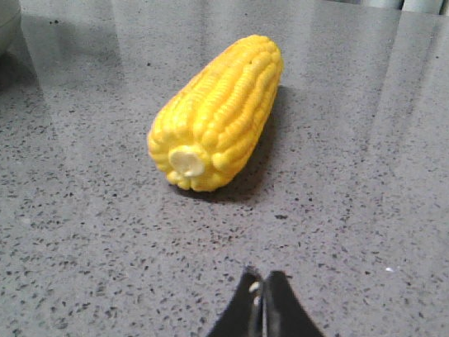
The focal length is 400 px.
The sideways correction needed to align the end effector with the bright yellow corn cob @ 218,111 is 2 cm to the left.
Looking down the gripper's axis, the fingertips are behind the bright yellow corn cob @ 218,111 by 10 cm.
